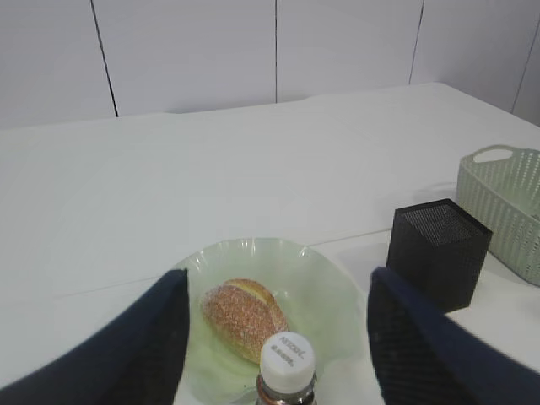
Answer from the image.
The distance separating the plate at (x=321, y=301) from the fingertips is 0.356 m.
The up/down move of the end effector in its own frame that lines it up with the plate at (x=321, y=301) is 0.208 m down.
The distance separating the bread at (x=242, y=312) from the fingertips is 0.297 m.
